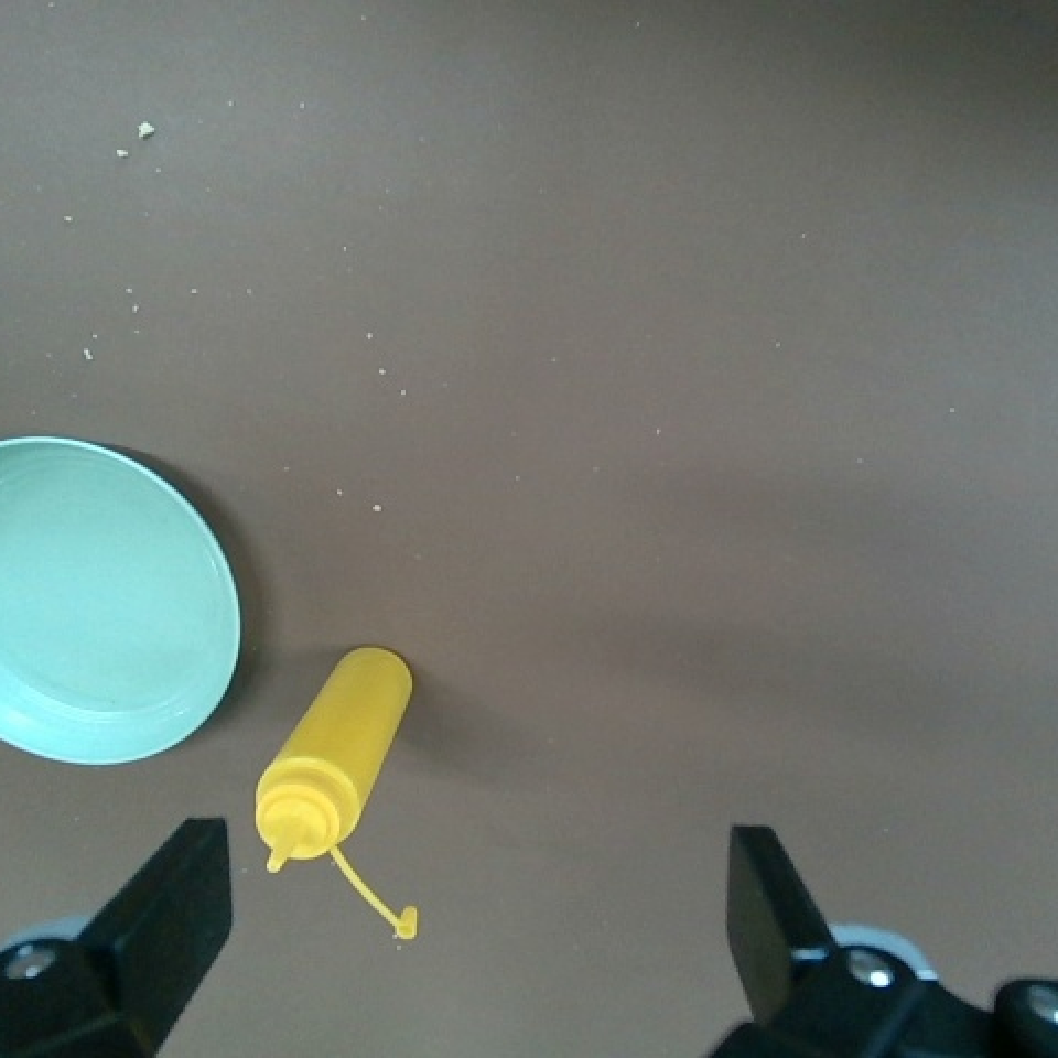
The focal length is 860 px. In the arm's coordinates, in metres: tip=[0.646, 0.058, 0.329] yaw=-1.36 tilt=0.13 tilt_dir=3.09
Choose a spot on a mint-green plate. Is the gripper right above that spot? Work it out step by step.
Mint-green plate: pixel (65, 589)
Where the gripper would land: (537, 499)
Gap right in the image ≈ -0.282 m
Gap up in the image ≈ -0.053 m
Image right, in the arm's axes = (cos(yaw), sin(yaw)) = (cos(-1.36), sin(-1.36)) = (0.209, -0.978)
Image up, in the arm's axes = (-sin(yaw), cos(yaw)) = (0.978, 0.209)
Move = gap right × image right + gap up × image up = -0.282 × (0.209, -0.978) + (-0.053) × (0.978, 0.209) = (-0.111, 0.265) m
Target = tip + move = (0.646, 0.058) + (-0.111, 0.265) = (0.535, 0.323) m
Distance to move = √((-0.111)² + 0.265²) = 0.287 m
Lined up (within 0.02 m)? 0.287 ≥ 0.02, so no
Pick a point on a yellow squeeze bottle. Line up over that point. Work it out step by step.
Yellow squeeze bottle: pixel (314, 787)
Where the gripper would land: (537, 499)
Gap right in the image ≈ -0.096 m
Gap up in the image ≈ -0.100 m
Image right, in the arm's axes = (cos(yaw), sin(yaw)) = (cos(-1.36), sin(-1.36)) = (0.209, -0.978)
Image up, in the arm's axes = (-sin(yaw), cos(yaw)) = (0.978, 0.209)
Move = gap right × image right + gap up × image up = -0.096 × (0.209, -0.978) + (-0.100) × (0.978, 0.209) = (-0.118, 0.073) m
Target = tip + move = (0.646, 0.058) + (-0.118, 0.073) = (0.528, 0.131) m
Distance to move = √((-0.118)² + 0.073²) = 0.139 m
Lined up already (within 0.02 m)? 0.139 ≥ 0.02, so no
